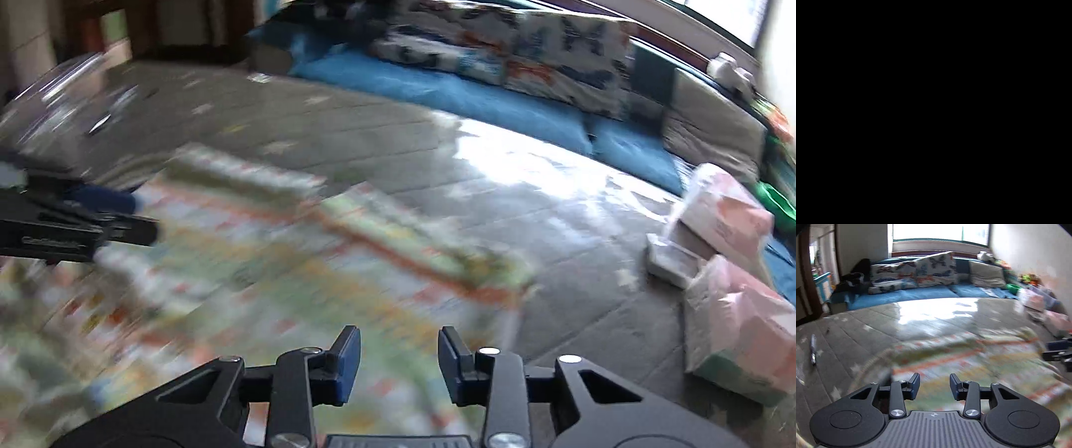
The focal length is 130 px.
What's the range from the camera to the grey quilted bed located at (856, 330)?
Options: 19.8 inches | 5.7 inches | 3.1 inches | 10.7 inches
-> 10.7 inches
How far do you reckon the grey quilted bed located at (856, 330) is from the point at (915, 328)?
Options: 5.8 inches | 3.8 inches
-> 5.8 inches
depth of the point at (895, 293)
Options: 50.3 inches | 82.6 inches
-> 50.3 inches
Which is nearest the camera out of the point at (1007, 361) and the point at (911, 240)?
Options: the point at (911, 240) | the point at (1007, 361)
-> the point at (1007, 361)
How far back from the point at (952, 342) is the point at (898, 262) along the optical axis?
Options: 17.9 inches | 11.3 inches | 28.5 inches | 45.4 inches
-> 45.4 inches
I want the depth gap: how far behind the point at (915, 328) is the point at (902, 308)?
Options: 2.7 inches | 5.1 inches | 9.8 inches
-> 2.7 inches
